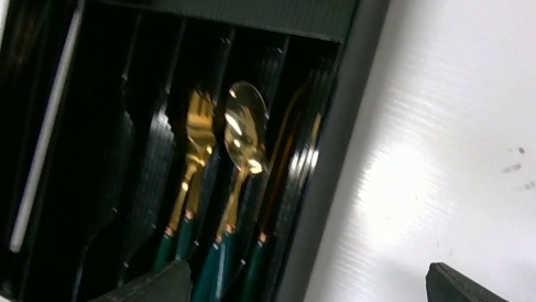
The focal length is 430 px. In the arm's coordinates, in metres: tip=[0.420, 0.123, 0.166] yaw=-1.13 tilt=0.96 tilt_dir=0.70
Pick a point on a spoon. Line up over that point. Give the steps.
Spoon: at (244, 132)
Where the gripper would land: (393, 254)
Gap right in the picture ≈ -0.091 m
Gap up in the picture ≈ 0.082 m
Picture right, in the arm's axes = (cos(yaw), sin(yaw)) = (cos(-1.13), sin(-1.13)) = (0.427, -0.904)
Picture up, in the arm's axes = (-sin(yaw), cos(yaw)) = (0.904, 0.427)
Move = gap right × picture right + gap up × picture up = -0.091 × (0.427, -0.904) + 0.082 × (0.904, 0.427) = (0.035, 0.117) m
Goal = tip + move = (0.420, 0.123) + (0.035, 0.117) = (0.455, 0.240) m
Distance to move = √(0.035² + 0.117²) = 0.122 m
Lined up before the move (within 0.02 m)? 0.122 ≥ 0.02, so no
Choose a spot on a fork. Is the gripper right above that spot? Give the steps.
Fork: at (195, 120)
Where the gripper would land: (393, 254)
Gap right in the picture ≈ -0.137 m
Gap up in the picture ≈ 0.096 m
Picture right, in the arm's axes = (cos(yaw), sin(yaw)) = (cos(-1.13), sin(-1.13)) = (0.427, -0.904)
Picture up, in the arm's axes = (-sin(yaw), cos(yaw)) = (0.904, 0.427)
Move = gap right × picture right + gap up × picture up = -0.137 × (0.427, -0.904) + 0.096 × (0.904, 0.427) = (0.028, 0.165) m
Goal = tip + move = (0.420, 0.123) + (0.028, 0.165) = (0.448, 0.288) m
Distance to move = √(0.028² + 0.165²) = 0.167 m
Lined up (within 0.02 m)? 0.167 ≥ 0.02, so no
